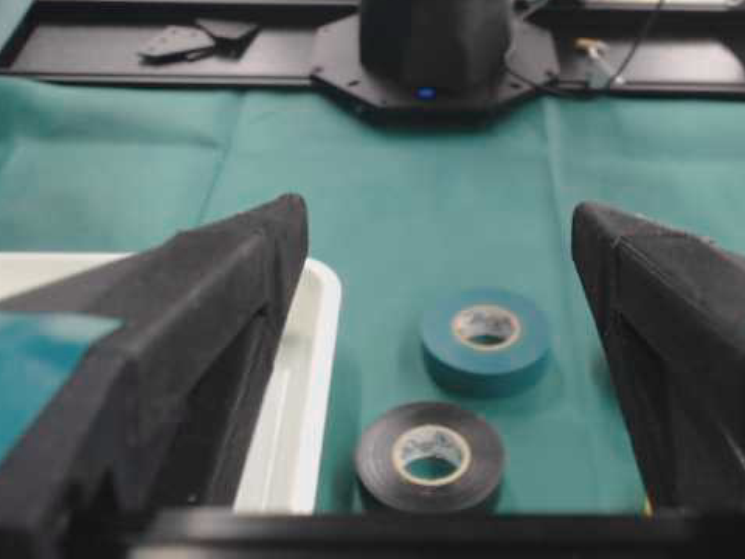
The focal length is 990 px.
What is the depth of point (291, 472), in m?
0.424
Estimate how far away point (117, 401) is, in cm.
9.0
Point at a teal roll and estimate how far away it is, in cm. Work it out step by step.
Position in the image: (526, 351)
Endpoints: (421, 342), (550, 342)
Size in the image = 550 − 421 = 129 px
Real size ≈ 7.1 cm
Distance = focal length × real size ÷ size in the image = 990 × 7.1 ÷ 129 = 54.5 cm
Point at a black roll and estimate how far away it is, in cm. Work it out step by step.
Position in the image: (388, 460)
Endpoints: (354, 457), (505, 457)
Size in the image = 505 − 354 = 151 px
Real size ≈ 7.2 cm
Distance = focal length × real size ÷ size in the image = 990 × 7.2 ÷ 151 = 47.2 cm
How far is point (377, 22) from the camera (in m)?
0.809
